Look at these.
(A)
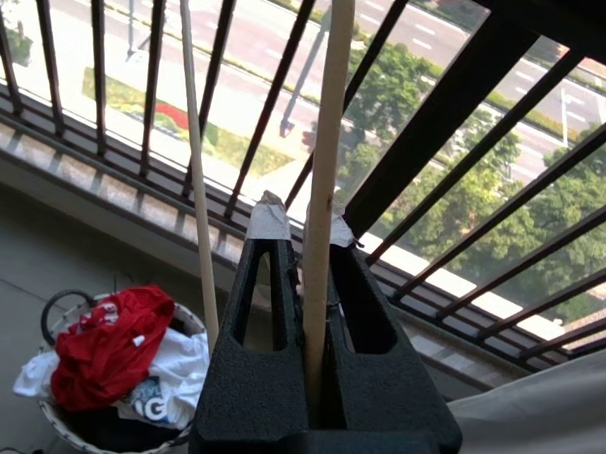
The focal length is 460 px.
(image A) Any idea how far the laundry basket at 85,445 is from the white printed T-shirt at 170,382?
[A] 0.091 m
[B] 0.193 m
[B] 0.193 m
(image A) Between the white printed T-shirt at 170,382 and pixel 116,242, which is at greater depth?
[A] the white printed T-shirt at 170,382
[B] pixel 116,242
[B] pixel 116,242
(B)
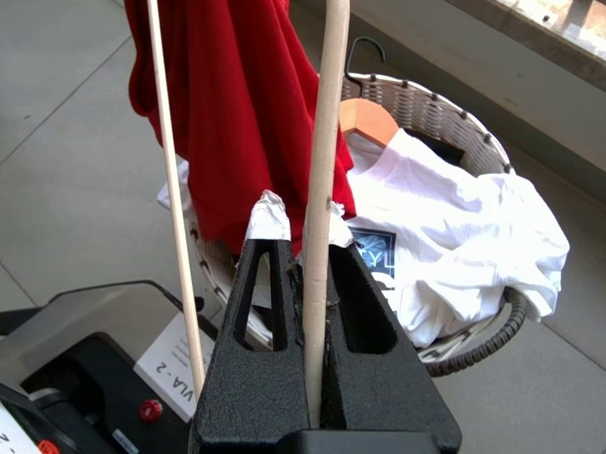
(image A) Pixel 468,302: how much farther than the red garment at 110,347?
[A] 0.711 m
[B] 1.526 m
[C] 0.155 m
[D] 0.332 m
[D] 0.332 m
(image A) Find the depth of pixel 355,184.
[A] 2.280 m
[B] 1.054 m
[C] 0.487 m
[B] 1.054 m
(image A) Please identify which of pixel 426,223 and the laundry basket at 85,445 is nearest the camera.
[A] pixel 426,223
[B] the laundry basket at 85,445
[B] the laundry basket at 85,445
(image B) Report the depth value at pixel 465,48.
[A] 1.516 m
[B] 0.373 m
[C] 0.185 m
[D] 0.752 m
[D] 0.752 m
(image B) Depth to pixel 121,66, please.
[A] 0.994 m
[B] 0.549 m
[A] 0.994 m
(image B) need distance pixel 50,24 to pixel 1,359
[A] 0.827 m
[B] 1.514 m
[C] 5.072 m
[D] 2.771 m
[A] 0.827 m
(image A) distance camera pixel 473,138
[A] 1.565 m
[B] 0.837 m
[B] 0.837 m
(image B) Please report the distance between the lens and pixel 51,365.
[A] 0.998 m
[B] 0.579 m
[B] 0.579 m
